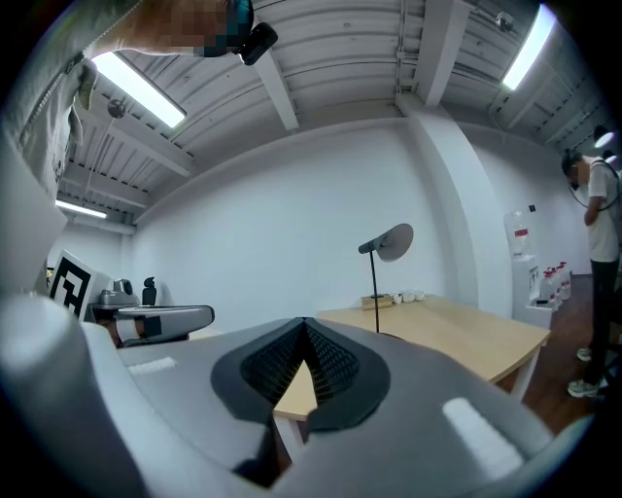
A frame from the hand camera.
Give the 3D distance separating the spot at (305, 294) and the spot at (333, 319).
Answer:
38 centimetres
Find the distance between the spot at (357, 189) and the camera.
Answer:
128 centimetres
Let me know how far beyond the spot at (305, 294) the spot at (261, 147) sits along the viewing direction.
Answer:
20 centimetres
